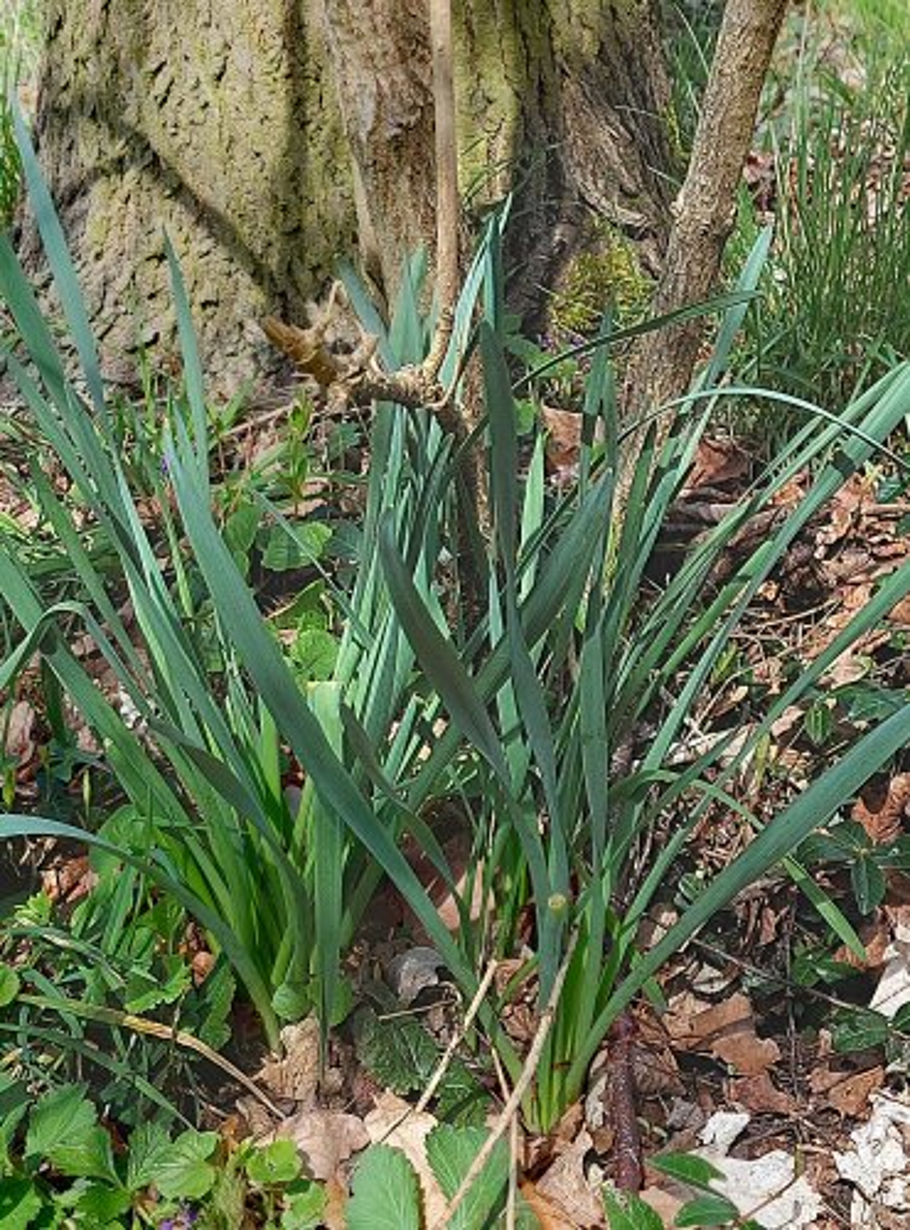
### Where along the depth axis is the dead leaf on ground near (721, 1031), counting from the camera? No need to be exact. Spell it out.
nine hundred twenty millimetres

